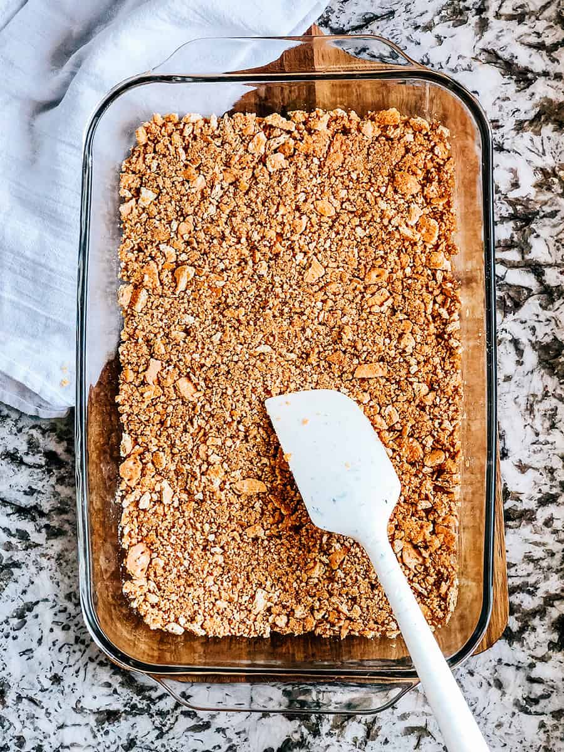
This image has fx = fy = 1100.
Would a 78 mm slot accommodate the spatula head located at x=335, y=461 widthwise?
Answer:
yep
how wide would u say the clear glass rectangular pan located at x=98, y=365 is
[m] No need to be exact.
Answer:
The clear glass rectangular pan located at x=98, y=365: about 0.23 m.
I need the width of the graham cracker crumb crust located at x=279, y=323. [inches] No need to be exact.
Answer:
It's about 8 in across.
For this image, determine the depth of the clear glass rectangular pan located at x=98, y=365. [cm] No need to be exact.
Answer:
Roughly 63 cm.
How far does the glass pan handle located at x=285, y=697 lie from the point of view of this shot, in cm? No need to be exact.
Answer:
It's about 65 cm away.
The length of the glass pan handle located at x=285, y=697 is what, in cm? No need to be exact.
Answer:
It's about 15 cm long.
